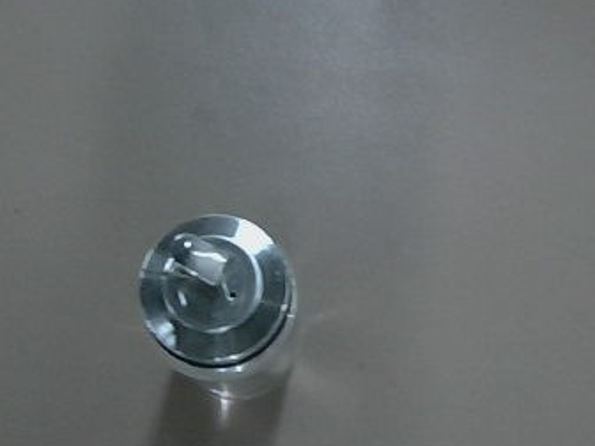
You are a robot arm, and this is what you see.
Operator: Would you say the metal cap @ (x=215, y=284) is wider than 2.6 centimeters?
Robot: yep
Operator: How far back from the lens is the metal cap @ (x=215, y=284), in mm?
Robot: 303 millimeters
